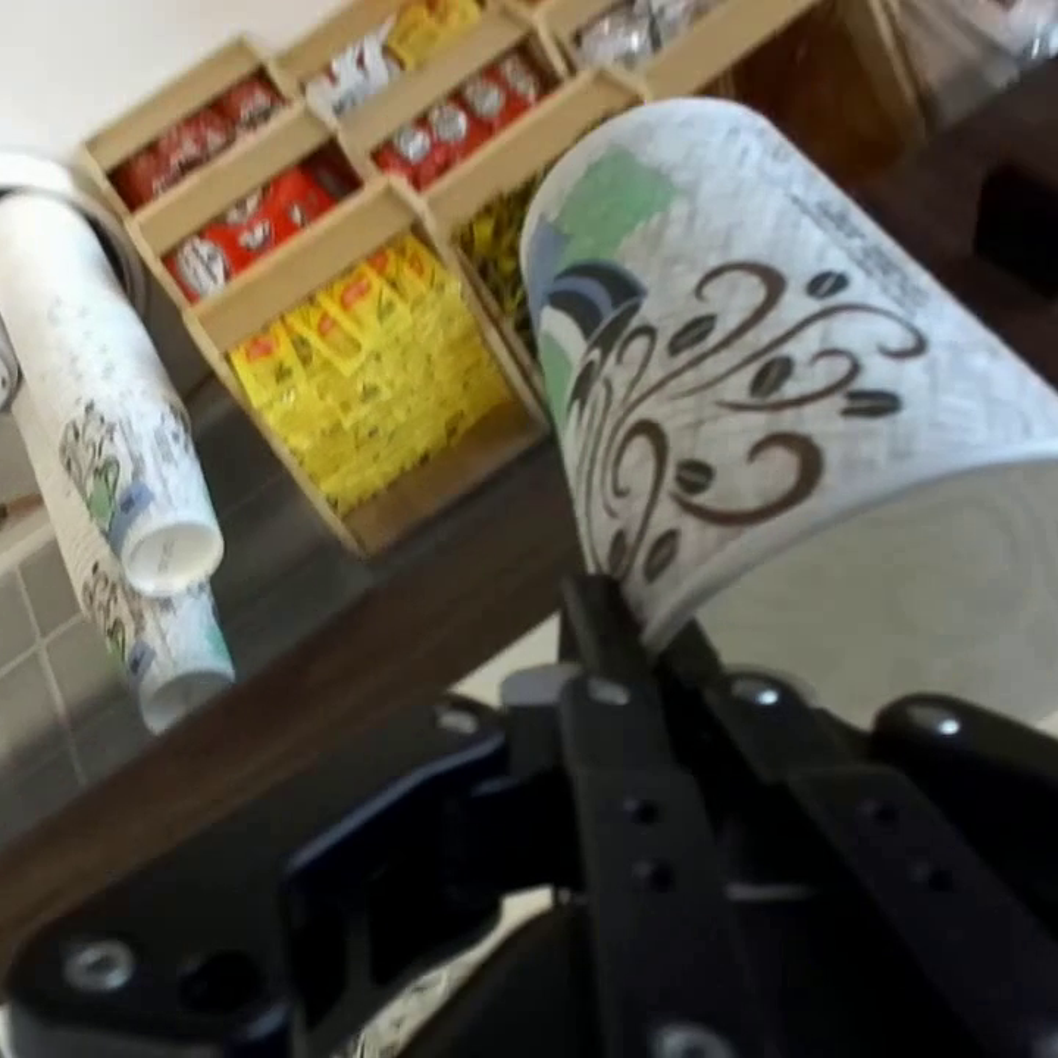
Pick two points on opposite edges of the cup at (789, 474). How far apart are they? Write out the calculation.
Actual span: about 6.6 cm
Edge pixels: (646, 644), (946, 291)
Span in the image = sqrt((946 - 646)^2 + (644 - 291)^2) = 463 px
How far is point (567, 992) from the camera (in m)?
0.084
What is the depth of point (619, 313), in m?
0.171
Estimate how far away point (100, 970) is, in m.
0.084
